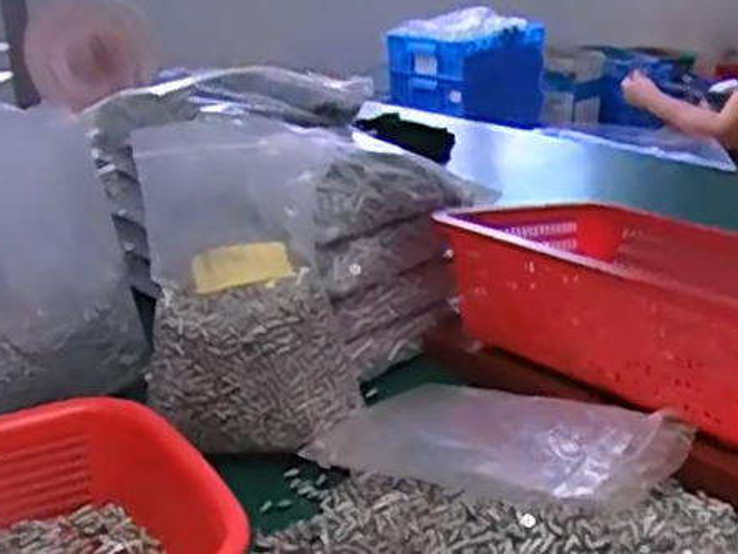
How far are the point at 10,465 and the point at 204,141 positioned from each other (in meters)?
0.24

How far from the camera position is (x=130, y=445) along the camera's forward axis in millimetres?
606

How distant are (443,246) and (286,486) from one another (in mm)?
244

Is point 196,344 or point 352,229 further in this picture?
point 352,229

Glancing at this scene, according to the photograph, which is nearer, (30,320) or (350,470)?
(350,470)

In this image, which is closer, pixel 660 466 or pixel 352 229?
pixel 660 466

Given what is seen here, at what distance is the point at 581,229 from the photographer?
0.86 metres

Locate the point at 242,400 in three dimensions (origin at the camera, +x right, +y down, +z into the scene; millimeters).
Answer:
(-80, 78, 639)

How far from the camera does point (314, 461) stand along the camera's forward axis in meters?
0.65

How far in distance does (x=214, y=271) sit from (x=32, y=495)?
7.42 inches

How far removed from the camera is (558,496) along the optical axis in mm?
534

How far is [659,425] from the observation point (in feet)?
2.04

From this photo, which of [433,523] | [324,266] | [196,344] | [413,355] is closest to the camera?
[433,523]

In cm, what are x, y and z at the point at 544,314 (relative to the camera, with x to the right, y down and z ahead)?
(14.2, 3.0, 81.7)

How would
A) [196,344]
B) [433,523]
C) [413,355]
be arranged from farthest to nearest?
[413,355] > [196,344] > [433,523]

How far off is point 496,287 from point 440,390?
0.13 m

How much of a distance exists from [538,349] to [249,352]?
0.949 ft

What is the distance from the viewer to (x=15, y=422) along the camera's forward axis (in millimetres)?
581

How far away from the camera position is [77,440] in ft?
1.97

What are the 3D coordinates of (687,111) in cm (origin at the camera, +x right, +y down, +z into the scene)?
(77.5, -40.1, 246.1)

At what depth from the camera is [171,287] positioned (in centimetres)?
66.4

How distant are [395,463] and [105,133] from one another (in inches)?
16.33

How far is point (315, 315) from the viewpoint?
64.8cm
